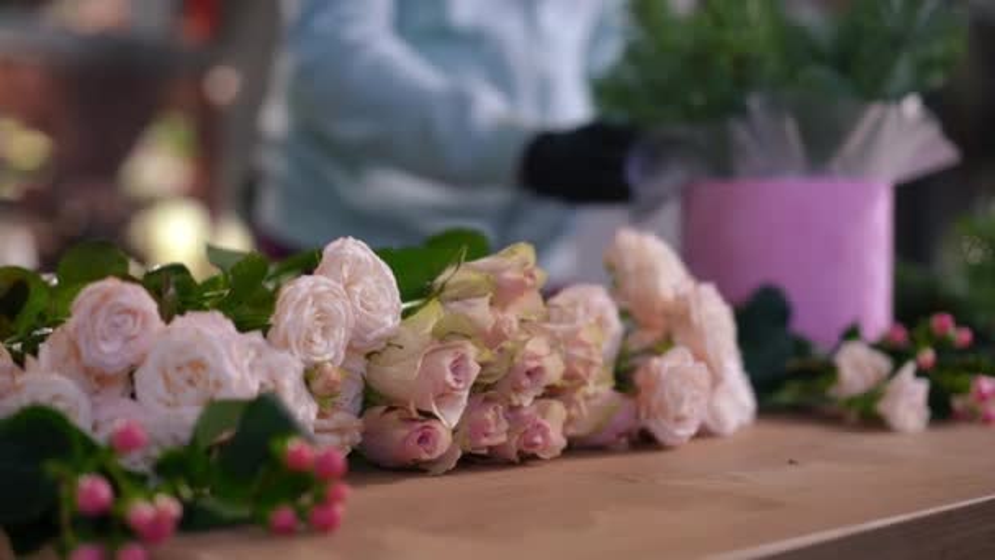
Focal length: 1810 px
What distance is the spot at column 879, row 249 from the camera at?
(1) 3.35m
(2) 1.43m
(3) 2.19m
2
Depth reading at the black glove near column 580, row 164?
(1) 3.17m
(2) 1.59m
2
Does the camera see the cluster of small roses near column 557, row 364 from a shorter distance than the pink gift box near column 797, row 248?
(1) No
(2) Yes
2
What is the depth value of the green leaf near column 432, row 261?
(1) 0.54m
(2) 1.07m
2
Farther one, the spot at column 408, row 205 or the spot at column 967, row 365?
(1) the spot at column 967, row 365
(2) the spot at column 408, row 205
2
